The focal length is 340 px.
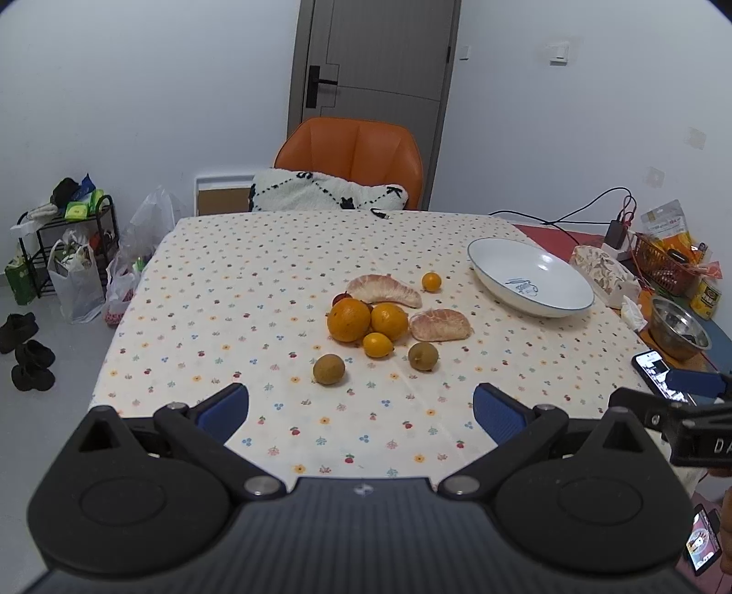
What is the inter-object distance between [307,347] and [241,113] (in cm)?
164.7

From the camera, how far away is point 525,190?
1268 millimetres

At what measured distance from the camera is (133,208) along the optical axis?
154.6 cm

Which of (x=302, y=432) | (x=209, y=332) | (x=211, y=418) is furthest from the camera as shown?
(x=209, y=332)

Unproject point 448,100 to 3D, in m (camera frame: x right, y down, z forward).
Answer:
(0.502, -1.209, 1.698)

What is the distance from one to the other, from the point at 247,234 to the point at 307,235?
0.327 ft

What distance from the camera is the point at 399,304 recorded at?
1.350 feet

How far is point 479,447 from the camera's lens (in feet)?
0.82

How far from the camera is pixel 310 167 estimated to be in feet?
3.44

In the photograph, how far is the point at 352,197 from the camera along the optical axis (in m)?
1.00

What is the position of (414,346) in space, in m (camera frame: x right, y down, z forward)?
(0.049, 0.039, 0.320)

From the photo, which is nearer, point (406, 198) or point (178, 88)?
point (406, 198)

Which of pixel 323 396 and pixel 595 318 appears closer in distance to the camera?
pixel 323 396

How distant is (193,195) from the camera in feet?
5.32

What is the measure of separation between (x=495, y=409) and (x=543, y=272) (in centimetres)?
47.7

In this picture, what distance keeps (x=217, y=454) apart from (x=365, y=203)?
988 millimetres

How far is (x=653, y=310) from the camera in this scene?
0.41 meters

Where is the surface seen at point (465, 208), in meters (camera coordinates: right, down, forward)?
(0.548, -0.518, 1.711)

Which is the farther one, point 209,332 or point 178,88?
point 178,88

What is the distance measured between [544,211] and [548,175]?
5.89 inches

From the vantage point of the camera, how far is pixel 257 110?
1.50m

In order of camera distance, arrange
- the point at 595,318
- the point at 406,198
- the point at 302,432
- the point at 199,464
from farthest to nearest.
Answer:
the point at 406,198 > the point at 595,318 > the point at 302,432 > the point at 199,464

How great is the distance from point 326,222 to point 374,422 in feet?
1.40
